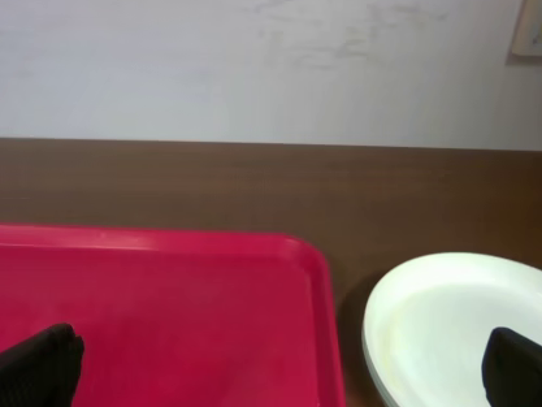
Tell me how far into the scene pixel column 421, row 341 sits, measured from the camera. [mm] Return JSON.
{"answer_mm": 299}
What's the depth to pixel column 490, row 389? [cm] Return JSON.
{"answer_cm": 9.2}
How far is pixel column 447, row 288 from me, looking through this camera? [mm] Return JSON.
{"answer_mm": 341}
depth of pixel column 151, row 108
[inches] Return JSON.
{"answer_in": 23.8}
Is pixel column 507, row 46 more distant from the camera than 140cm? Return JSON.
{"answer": false}
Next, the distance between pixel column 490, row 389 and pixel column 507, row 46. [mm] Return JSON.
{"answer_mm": 601}
